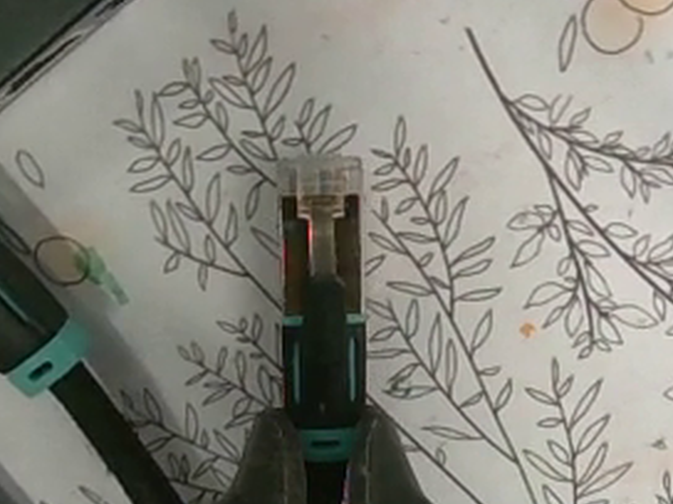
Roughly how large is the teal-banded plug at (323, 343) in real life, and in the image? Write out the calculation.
Real size: about 4.1 cm
Endpoints: (321, 156), (325, 460)
Size in the image = sqrt((325 - 321)^2 + (460 - 156)^2) = 304 px
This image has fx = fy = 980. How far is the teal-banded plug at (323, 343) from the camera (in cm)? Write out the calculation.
Distance = focal length * real size / size in the image = 980 * 4.1 / 304 = 13.2 cm
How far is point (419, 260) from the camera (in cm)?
14.7
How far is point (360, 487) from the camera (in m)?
0.11
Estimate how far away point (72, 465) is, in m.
0.16
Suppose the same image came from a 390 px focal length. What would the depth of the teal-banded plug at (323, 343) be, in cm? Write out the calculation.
Distance = focal length * real size / size in the image = 390 * 4.1 / 304 = 5.3 cm
